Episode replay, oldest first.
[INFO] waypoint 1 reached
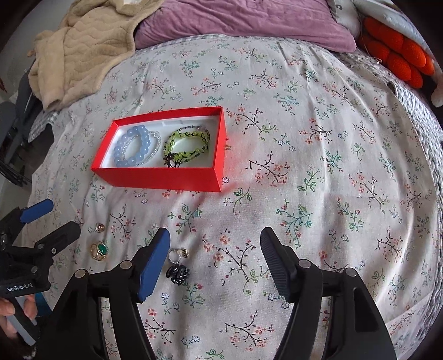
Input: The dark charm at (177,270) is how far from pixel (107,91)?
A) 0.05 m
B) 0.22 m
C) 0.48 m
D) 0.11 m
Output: C)
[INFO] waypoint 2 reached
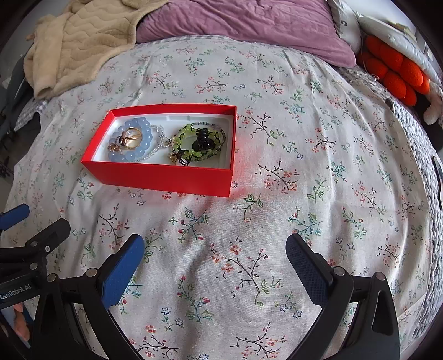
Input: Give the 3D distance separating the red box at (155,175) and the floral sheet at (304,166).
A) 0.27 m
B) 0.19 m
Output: B)
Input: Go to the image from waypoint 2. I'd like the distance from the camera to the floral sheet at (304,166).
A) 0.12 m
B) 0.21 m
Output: B)
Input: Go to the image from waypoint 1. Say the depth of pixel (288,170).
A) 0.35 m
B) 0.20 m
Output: B)
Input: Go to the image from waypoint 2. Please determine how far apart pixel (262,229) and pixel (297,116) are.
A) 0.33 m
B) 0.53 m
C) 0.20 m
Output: C)
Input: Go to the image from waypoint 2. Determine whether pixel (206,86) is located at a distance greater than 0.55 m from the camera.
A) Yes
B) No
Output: B)
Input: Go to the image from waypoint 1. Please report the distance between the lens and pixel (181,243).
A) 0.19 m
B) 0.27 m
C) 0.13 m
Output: A)
